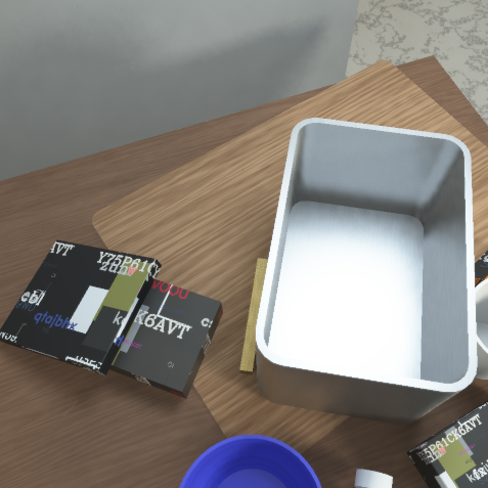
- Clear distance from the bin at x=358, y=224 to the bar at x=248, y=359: 0.005 m
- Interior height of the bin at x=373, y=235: 0.131 m
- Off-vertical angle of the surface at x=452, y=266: 0°
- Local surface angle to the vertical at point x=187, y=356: 90°
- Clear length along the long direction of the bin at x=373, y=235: 0.221 m
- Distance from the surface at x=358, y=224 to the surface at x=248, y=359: 0.195 m
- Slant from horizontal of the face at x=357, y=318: 0°
